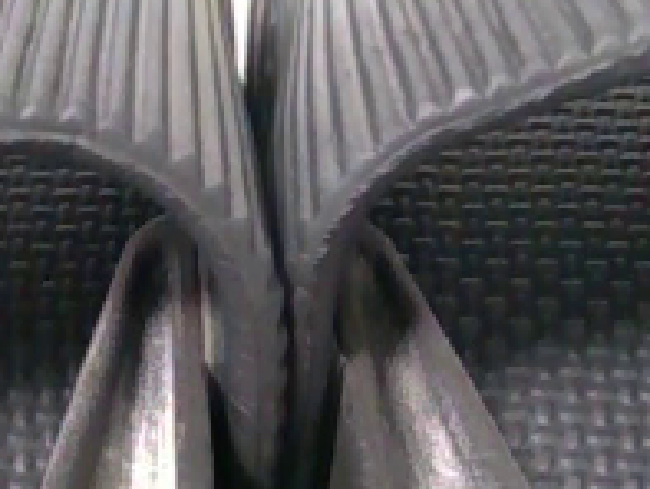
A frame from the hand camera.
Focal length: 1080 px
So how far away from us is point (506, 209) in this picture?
0.130 m
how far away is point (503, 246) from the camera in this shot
0.129 m
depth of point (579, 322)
0.127 m
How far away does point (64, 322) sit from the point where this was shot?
0.122 m
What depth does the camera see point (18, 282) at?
0.124 m
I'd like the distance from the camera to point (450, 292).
0.124 m
